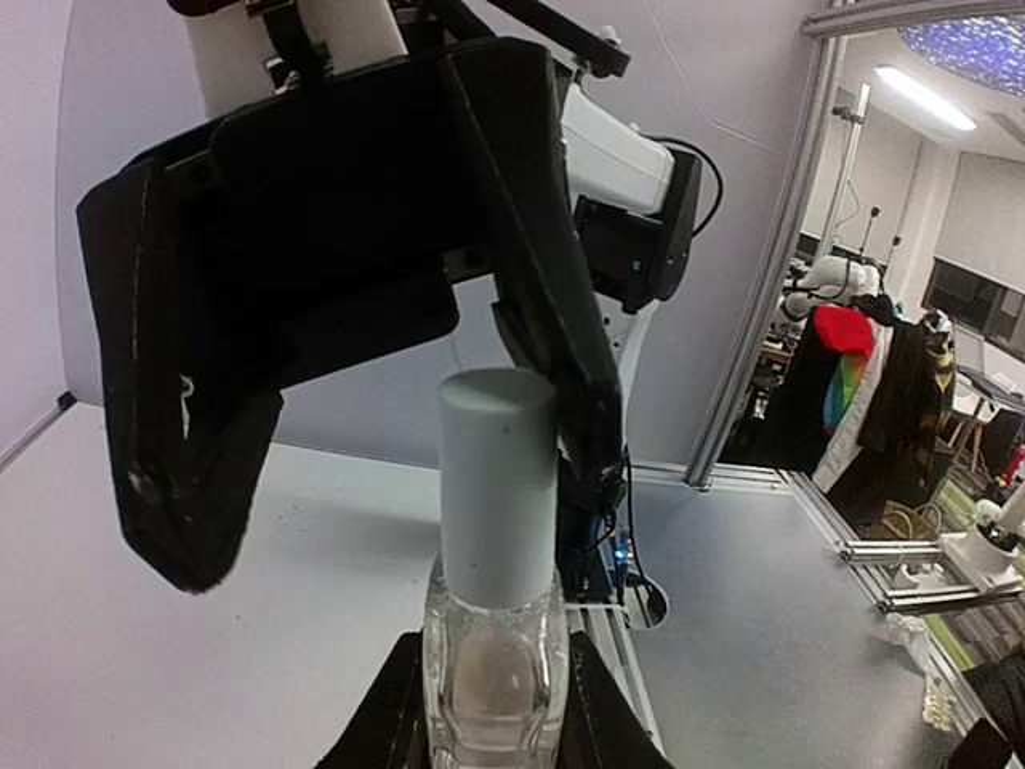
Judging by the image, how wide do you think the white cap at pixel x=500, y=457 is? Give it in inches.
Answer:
0.6 in
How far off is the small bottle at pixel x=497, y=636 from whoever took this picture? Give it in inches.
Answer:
2.7 in
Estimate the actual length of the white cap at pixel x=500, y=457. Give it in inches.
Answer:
1.3 in
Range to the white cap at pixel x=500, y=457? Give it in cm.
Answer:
6.5 cm
